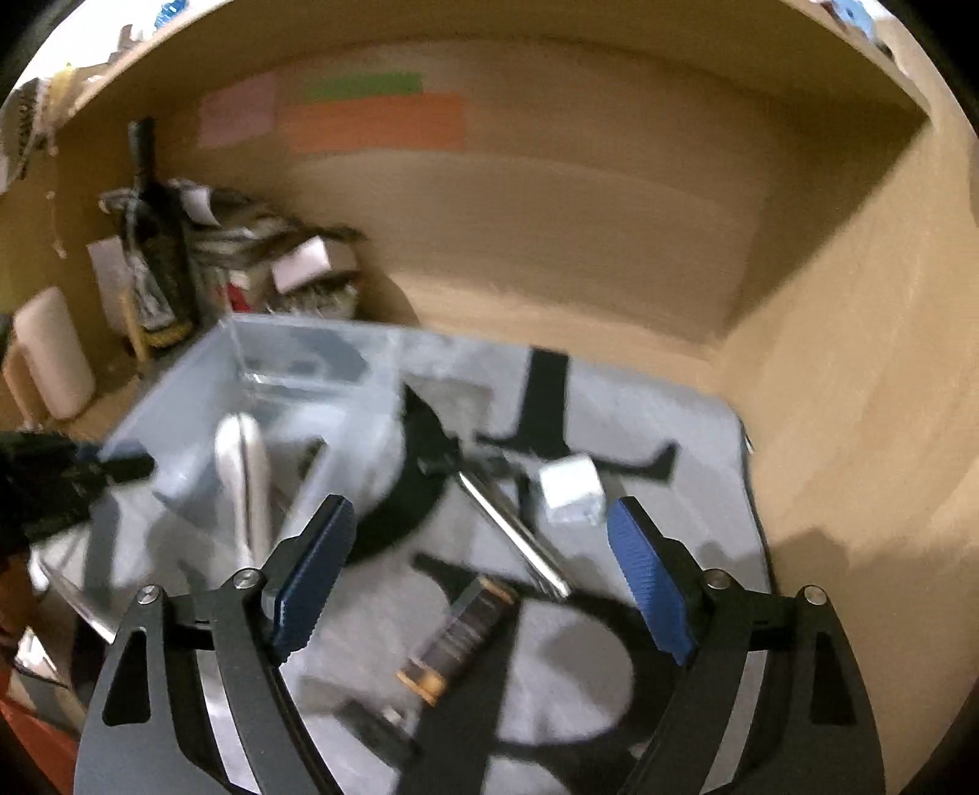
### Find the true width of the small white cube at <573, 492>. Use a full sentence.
The real width of the small white cube at <573, 492> is roughly 3.9 cm.

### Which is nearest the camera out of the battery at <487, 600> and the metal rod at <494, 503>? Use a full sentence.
Of the battery at <487, 600> and the metal rod at <494, 503>, the shallower in depth is the battery.

